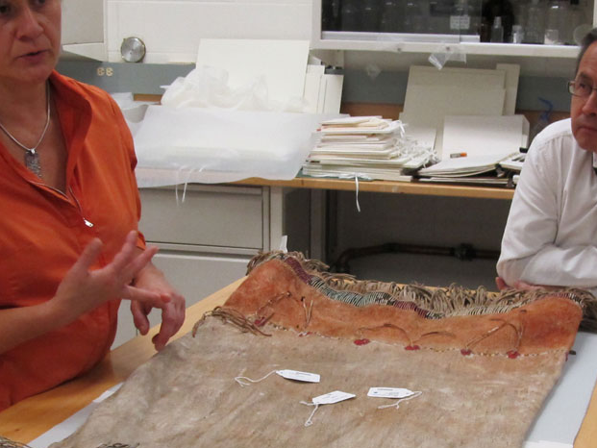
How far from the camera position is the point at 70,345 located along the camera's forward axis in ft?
5.12

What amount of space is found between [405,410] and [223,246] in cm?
208

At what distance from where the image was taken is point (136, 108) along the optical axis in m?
3.78

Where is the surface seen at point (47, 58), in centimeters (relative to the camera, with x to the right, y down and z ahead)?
(-40, -27, 160)

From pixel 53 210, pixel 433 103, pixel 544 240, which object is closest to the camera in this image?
pixel 53 210

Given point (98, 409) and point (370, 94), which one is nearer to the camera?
point (98, 409)

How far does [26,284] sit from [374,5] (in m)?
2.37

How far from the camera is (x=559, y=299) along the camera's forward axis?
5.66ft

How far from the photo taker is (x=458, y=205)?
12.7 feet

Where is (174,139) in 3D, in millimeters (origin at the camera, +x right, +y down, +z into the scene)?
(-445, -301, 3541)

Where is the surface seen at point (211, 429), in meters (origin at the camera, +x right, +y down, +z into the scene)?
(-0.12, 0.28, 1.33)

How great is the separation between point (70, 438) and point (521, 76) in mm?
2834

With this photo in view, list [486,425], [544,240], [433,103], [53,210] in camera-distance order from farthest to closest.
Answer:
1. [433,103]
2. [544,240]
3. [53,210]
4. [486,425]

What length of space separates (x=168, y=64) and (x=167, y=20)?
20cm

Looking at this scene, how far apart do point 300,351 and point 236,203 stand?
1785 millimetres

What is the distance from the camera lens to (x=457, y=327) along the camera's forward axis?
1711mm

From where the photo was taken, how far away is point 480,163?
324cm

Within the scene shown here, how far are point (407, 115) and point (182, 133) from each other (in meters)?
0.87

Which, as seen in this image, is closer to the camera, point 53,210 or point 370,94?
point 53,210

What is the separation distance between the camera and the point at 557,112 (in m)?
3.69

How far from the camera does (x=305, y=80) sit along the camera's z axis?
12.7 feet

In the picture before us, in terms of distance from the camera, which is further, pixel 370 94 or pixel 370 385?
pixel 370 94

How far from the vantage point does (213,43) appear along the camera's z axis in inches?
158
